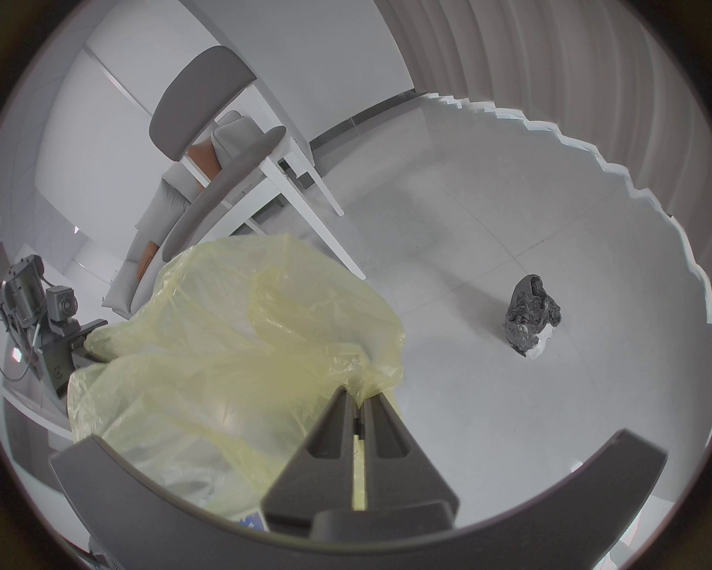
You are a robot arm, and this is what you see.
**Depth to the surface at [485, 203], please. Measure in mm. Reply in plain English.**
The surface at [485, 203] appears at a camera distance of 517 millimetres.

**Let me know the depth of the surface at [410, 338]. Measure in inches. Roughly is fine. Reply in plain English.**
Looking through the camera, the surface at [410, 338] is about 18 inches away.

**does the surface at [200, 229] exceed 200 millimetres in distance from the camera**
Yes

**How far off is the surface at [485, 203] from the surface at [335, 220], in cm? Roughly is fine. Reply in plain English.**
A straight line from the surface at [335, 220] to the surface at [485, 203] would be 59 centimetres long.

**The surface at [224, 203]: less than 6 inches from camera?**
No

